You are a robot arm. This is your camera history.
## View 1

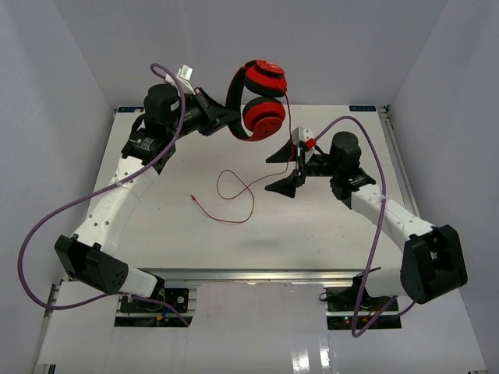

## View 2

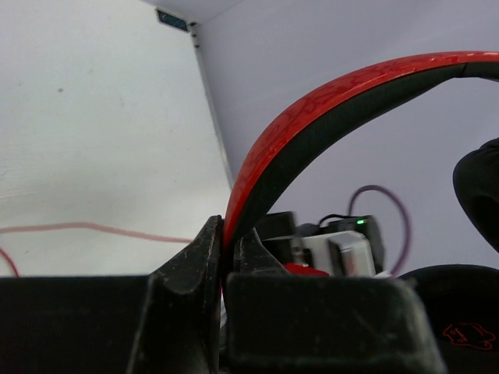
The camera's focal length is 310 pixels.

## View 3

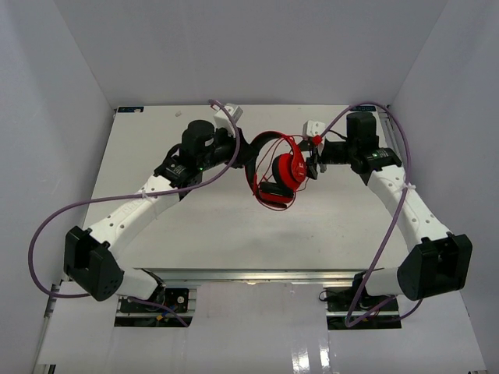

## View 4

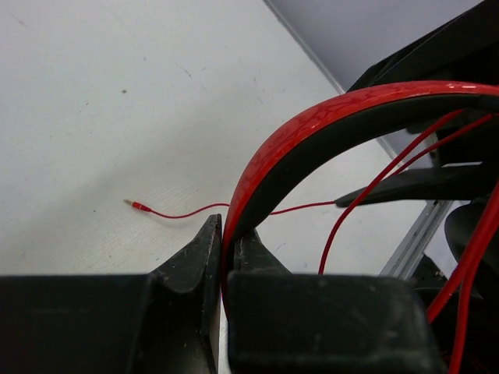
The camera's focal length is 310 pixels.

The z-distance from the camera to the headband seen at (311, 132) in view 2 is 10.1 centimeters.
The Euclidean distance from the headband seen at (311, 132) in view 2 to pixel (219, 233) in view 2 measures 5.1 centimeters.
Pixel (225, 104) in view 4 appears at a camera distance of 51.3 centimeters.
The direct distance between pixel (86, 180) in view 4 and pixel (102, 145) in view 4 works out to 5.5 centimeters.
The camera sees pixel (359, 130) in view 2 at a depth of 70.7 centimeters.
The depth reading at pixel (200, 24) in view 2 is 83.9 centimeters.
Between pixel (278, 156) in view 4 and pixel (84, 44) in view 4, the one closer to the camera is pixel (278, 156) in view 4.
